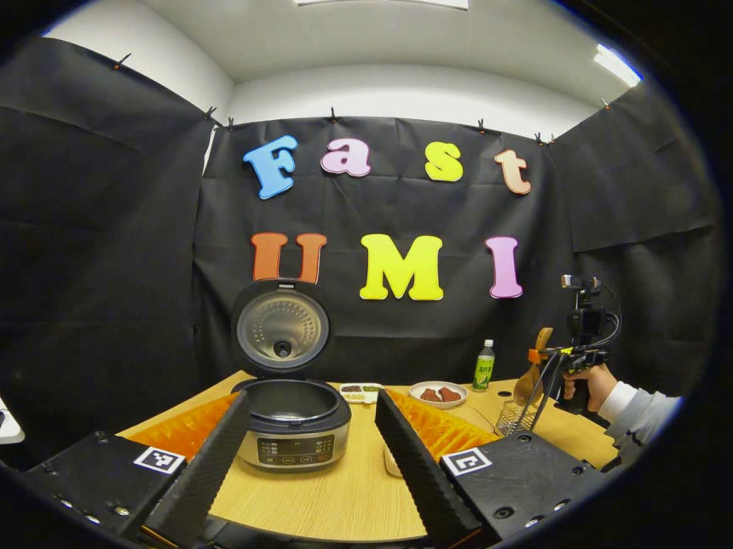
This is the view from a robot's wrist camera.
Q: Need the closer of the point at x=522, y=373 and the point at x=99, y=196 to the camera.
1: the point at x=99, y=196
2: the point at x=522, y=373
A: 1
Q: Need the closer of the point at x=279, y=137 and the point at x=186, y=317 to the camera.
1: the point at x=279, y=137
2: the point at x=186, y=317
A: 2
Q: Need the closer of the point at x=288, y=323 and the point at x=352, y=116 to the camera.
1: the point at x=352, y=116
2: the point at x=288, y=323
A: 2
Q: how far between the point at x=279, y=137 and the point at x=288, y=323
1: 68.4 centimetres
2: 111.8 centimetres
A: 2
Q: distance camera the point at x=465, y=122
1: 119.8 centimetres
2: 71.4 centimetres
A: 1
